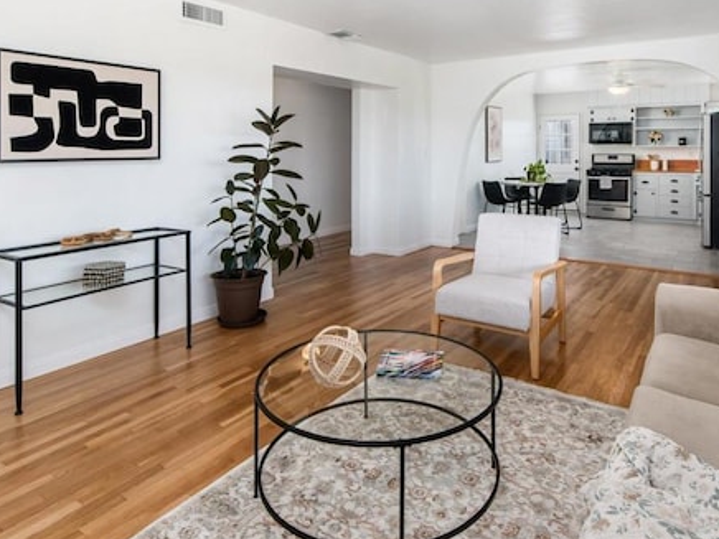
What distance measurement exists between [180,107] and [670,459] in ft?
12.2

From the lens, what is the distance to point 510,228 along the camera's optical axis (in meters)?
3.74

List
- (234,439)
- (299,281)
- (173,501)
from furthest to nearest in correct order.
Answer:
(299,281) → (234,439) → (173,501)

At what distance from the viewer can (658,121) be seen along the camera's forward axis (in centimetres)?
1034

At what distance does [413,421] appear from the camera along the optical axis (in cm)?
236

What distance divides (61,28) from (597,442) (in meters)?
3.64

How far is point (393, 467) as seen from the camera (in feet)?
7.45

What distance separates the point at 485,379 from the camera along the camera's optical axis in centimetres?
242

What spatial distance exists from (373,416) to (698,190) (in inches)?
371

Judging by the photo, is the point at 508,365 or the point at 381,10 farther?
the point at 381,10

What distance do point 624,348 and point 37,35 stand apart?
4.02m

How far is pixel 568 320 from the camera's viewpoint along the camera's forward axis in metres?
4.14

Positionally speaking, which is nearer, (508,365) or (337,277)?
(508,365)

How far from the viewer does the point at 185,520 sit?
1989 millimetres

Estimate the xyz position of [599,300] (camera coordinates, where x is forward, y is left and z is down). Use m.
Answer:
(4.64, -2.07, 0.27)

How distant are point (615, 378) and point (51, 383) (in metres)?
3.19

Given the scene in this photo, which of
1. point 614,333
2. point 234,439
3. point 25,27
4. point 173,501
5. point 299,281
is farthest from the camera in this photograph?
point 299,281

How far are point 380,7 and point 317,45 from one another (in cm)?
102

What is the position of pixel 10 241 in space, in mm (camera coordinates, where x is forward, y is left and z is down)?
(3178, 1943, -163)

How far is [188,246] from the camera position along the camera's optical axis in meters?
3.73

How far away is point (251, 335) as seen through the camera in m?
4.00

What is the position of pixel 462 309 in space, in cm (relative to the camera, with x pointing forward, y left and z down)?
(335, -63, 24)

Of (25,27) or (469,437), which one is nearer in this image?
(469,437)
